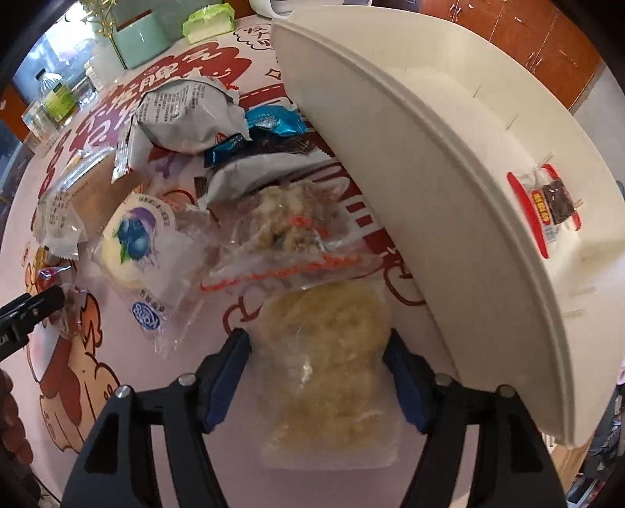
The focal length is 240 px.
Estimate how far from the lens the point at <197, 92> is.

4.2 inches.

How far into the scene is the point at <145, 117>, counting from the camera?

I'd say 3.9 inches.

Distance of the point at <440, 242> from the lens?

I'd estimate 3.3 inches.

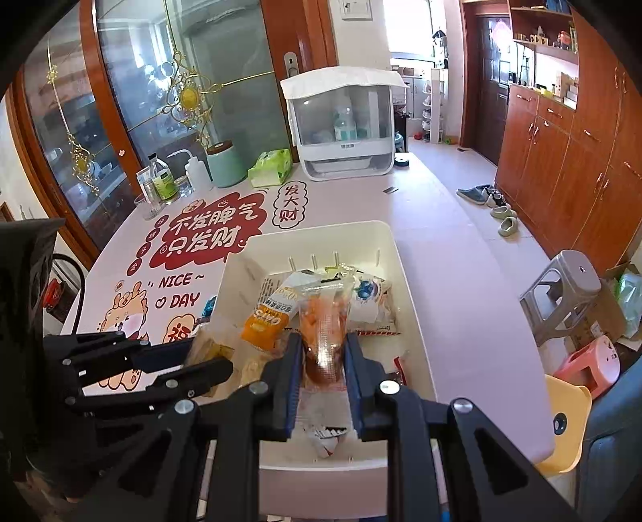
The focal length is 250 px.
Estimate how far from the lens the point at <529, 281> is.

43.8 inches.

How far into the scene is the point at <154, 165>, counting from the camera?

I'd say 24.7 inches.

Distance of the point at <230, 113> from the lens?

I'd estimate 24.8 inches.

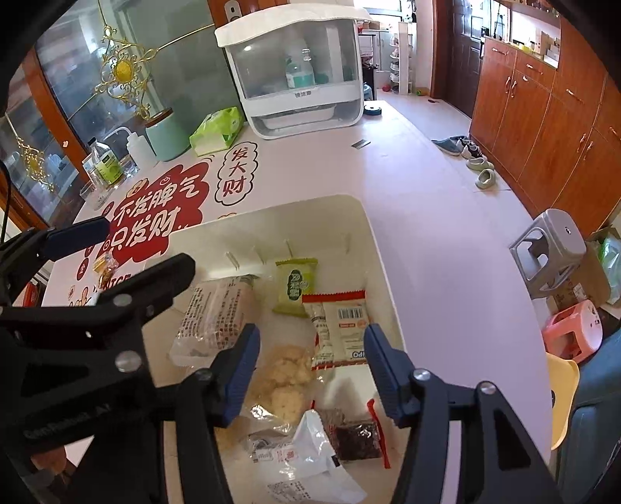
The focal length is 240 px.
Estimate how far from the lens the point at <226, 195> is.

15.3 inches.

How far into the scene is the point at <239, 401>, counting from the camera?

I'd say 3.1 inches.

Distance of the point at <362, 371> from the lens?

I'd estimate 8.5 inches.

